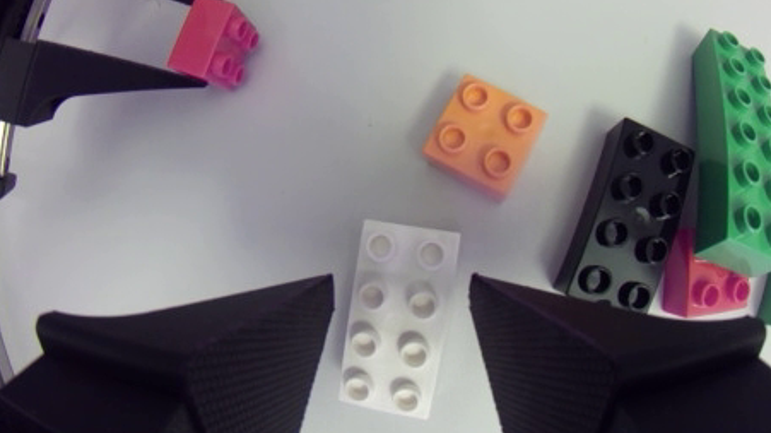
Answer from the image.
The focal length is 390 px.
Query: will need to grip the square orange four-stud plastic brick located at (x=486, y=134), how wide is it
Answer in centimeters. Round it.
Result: 3 cm.
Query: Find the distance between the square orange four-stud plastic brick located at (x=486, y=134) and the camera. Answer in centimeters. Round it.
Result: 12 cm.
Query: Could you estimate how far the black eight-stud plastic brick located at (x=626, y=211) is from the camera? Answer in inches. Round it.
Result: 4 in.
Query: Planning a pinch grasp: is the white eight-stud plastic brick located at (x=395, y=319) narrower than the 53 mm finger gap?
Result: Yes.
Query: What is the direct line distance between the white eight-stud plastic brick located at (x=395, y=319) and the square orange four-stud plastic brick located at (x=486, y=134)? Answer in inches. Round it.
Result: 3 in.
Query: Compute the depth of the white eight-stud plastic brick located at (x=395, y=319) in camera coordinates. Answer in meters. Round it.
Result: 0.14 m.
